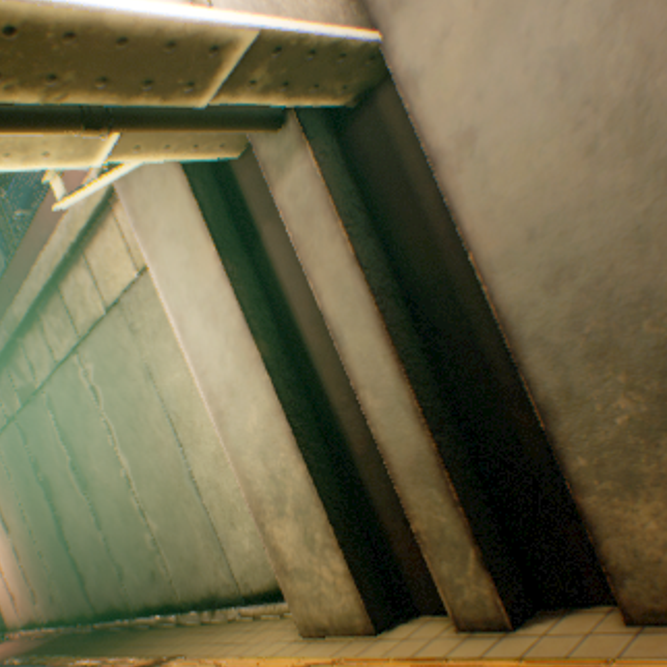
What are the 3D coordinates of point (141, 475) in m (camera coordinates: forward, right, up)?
(10.18, -3.09, -2.30)

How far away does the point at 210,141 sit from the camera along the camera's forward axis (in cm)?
597

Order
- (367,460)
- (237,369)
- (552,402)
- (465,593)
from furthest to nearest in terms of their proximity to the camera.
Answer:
1. (237,369)
2. (367,460)
3. (465,593)
4. (552,402)

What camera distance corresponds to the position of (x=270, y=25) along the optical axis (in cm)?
408

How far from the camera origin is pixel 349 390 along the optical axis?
605cm

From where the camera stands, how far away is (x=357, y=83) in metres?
5.14

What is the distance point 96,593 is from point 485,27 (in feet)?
40.9

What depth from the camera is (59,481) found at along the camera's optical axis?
1279cm

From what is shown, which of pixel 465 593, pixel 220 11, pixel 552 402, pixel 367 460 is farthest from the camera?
pixel 367 460

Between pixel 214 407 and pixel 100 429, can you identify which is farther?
pixel 100 429

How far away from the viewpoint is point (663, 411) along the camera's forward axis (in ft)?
12.7

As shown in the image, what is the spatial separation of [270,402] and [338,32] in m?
3.15

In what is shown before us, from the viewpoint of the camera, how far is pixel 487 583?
16.0ft

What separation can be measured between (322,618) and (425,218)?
3.97 m

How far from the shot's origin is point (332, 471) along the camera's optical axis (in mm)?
6265

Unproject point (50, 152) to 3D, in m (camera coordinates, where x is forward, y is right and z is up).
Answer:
(4.98, -2.09, 1.28)

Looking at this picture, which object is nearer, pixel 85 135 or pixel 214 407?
pixel 85 135

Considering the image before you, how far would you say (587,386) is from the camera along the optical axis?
4.16 meters

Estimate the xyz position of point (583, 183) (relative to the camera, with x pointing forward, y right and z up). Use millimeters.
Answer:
(4018, 1377, 796)

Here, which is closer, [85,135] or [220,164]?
[85,135]

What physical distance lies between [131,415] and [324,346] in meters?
5.04

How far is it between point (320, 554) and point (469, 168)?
372 centimetres

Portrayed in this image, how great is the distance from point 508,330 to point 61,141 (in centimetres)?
342
